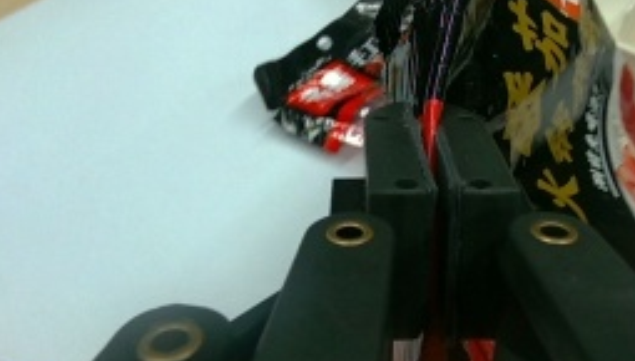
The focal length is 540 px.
From the viewpoint of this photo, the packet at pixel (529, 38) is 4.9 inches away.
The distance between the lens and the point at (65, 225) is 11.1 inches.
From the viewpoint of this photo, the point at (559, 277) is 2.5 inches away.
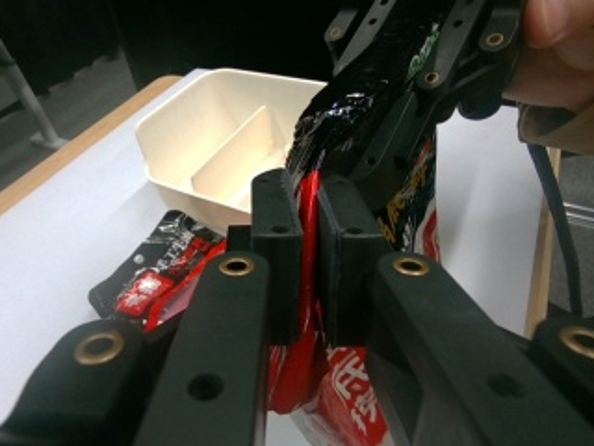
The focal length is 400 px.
From the viewpoint of this photo, the pouch at pixel (307, 279) is 3.6 inches away.
The distance between the lens and the tray at pixel (205, 140) is 17.3 inches.
From the viewpoint of this photo, the point at (374, 134) is 5.3 inches away.
